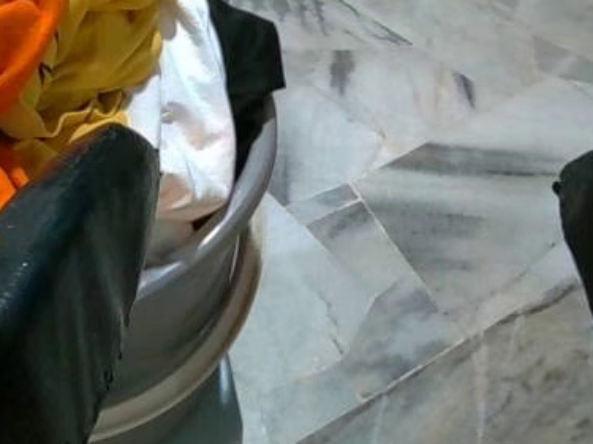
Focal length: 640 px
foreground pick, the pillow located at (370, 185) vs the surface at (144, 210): no pillow in this image
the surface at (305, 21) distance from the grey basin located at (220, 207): 1198mm
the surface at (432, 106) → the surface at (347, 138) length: 221mm
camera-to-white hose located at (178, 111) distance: can't see any white hose
